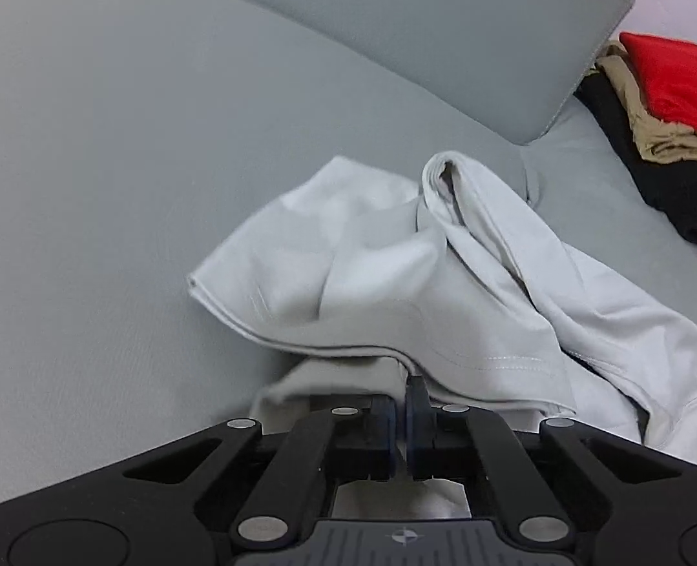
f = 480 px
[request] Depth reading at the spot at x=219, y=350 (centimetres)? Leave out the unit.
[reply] 21.7
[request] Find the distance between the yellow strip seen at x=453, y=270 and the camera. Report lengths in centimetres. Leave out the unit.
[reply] Not found
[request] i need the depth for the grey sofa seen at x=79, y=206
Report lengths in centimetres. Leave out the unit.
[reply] 21.6
